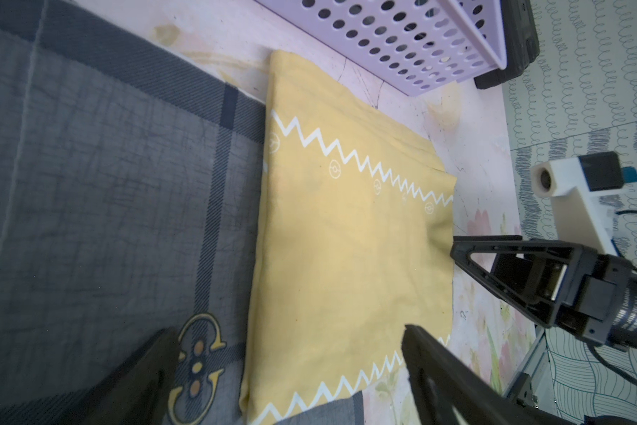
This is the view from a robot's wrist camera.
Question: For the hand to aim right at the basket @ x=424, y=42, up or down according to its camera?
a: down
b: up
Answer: b

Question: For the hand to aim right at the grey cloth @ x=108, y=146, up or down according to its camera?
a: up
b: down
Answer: a

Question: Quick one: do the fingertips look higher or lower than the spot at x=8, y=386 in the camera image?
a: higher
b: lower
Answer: a

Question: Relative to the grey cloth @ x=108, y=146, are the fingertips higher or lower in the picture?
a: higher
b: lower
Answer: b

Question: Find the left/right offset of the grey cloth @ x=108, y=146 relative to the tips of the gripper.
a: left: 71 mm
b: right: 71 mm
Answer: a

